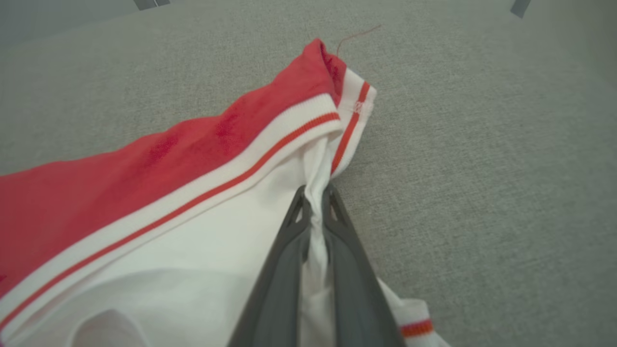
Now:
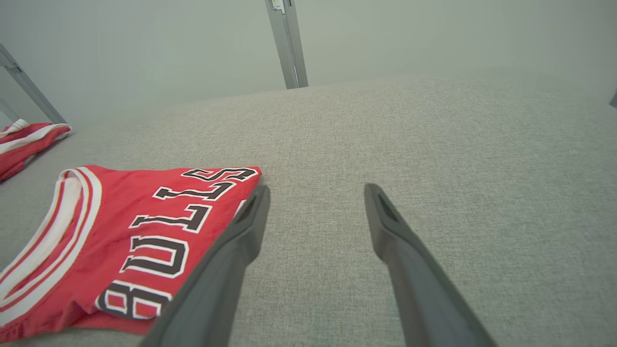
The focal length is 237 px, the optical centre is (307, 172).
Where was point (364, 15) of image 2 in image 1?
out of view
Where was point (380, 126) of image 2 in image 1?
[201, 65]
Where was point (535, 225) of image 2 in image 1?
[386, 206]
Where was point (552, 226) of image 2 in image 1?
[409, 202]
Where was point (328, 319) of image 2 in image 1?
out of view
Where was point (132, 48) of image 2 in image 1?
out of view
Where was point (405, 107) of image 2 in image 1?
[248, 29]
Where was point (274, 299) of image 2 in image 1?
out of view
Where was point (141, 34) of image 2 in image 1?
out of view
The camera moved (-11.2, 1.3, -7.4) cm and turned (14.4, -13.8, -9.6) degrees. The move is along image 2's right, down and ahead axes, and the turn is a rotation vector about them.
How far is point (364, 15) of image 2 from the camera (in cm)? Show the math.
Match in image 1: out of view, so can't triangulate
Depth by eye ≈ 56.3 cm
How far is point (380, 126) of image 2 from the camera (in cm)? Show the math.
Match in image 1: (201, 65)
Lens distortion: small
Corrected for the turn = (201, 65) rotated by (-14.4, 13.8, 9.6) degrees = (281, 126)
Shift in x = 281 − 380 = -99 px
Pixels from centre = 281 − 307 = -26 px
Depth = (focal length × move right − pixels from centre × move ahead) / shift = (237 × (-11.2) − (-26) × (-7.4)) / (-99) = (-2654.4 − 192.4) / (-99) = -2846.8 / (-99) = 28.8 cm
